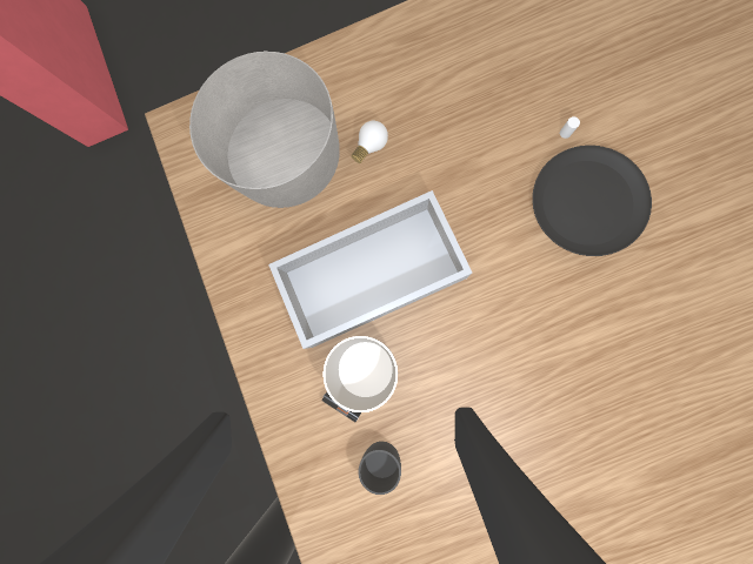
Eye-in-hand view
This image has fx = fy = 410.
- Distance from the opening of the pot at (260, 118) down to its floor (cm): 8.6
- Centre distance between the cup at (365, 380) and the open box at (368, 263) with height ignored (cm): 12.1
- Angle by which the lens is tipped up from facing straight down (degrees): 8
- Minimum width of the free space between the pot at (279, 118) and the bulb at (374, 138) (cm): 1.8
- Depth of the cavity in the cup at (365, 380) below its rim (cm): 5.7
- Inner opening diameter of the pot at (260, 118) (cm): 16.7
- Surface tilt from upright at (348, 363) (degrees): 90
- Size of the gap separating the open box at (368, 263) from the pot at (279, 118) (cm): 6.8
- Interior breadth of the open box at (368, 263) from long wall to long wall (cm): 9.5
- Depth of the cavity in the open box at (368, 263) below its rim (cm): 4.3
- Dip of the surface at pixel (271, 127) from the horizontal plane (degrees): 0
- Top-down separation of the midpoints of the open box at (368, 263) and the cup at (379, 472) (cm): 23.1
